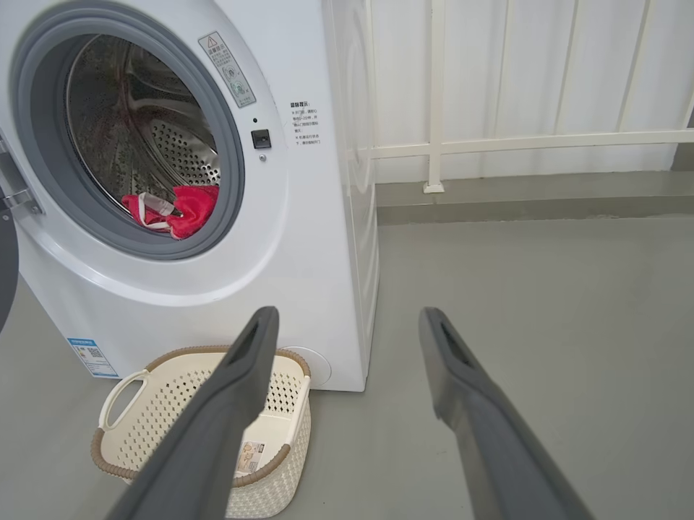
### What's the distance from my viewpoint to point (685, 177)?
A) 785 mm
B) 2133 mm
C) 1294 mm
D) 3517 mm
C) 1294 mm

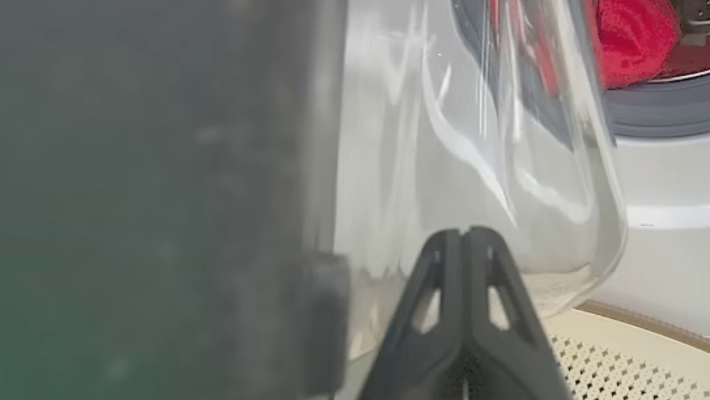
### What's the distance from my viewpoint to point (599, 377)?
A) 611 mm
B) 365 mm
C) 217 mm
A) 611 mm

